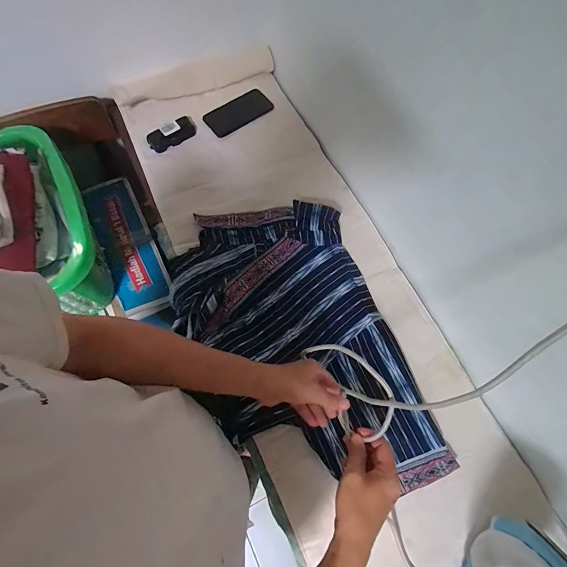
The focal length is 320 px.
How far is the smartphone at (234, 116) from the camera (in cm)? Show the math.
Edge pixels: (210, 128), (266, 97)
True size across the line of sight ≈ 15.4 cm
Apparent size = sqrt((266 - 210)^2 + (128 - 97)^2) = 64 px
Distance from the camera = focal length * true size / apparent size = 320 * 15.4 / 64 = 77.0 cm
